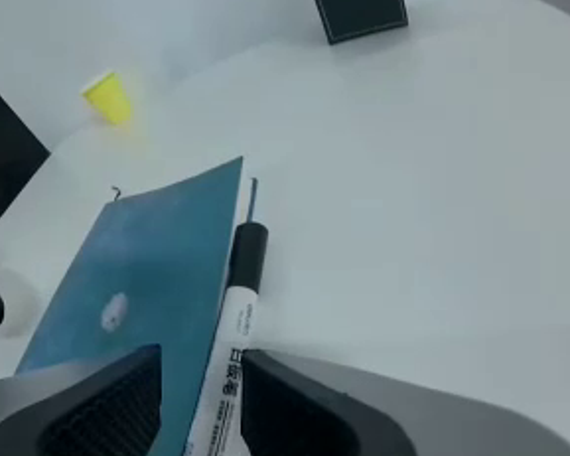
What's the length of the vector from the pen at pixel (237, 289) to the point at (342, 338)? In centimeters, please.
It's about 5cm.
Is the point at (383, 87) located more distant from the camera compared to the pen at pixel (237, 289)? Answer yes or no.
yes
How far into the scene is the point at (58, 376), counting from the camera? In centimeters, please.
Maybe 6cm.
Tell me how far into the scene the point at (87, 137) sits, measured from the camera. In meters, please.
Roughly 0.43m from the viewpoint.
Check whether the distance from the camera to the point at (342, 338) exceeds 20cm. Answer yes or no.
no
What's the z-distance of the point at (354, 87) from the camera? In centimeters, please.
It's roughly 24cm from the lens.
